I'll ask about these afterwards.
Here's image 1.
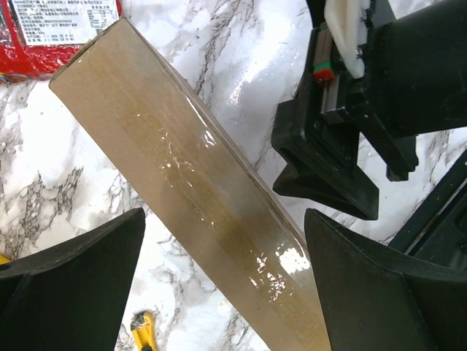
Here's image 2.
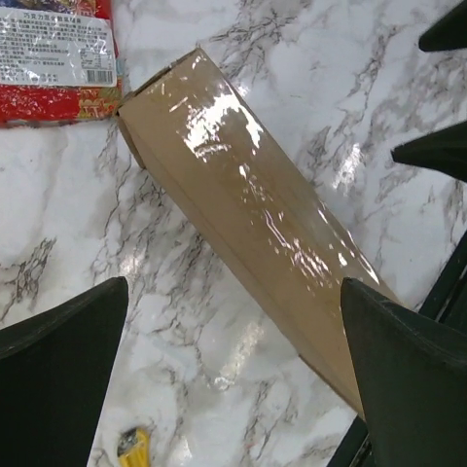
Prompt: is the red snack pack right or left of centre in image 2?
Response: left

